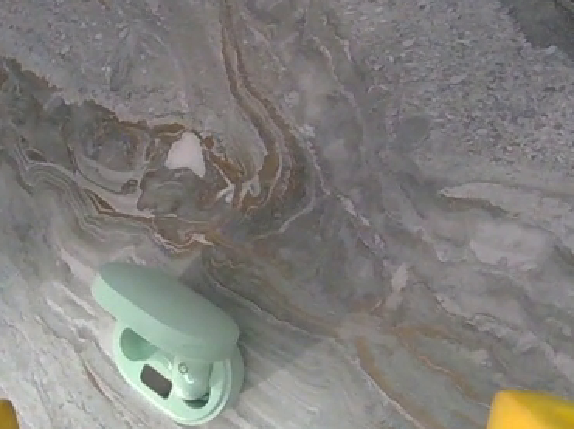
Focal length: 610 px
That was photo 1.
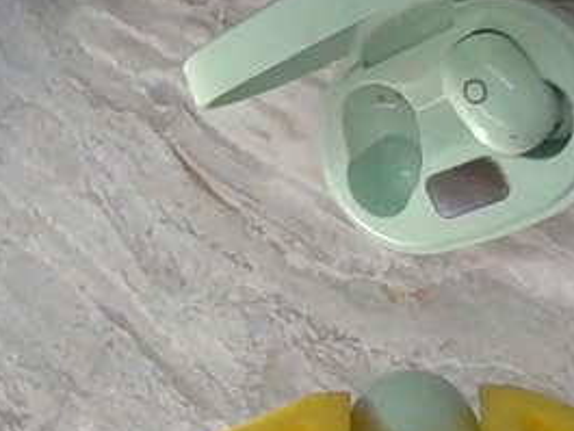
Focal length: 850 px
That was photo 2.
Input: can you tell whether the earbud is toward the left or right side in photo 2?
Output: Right.
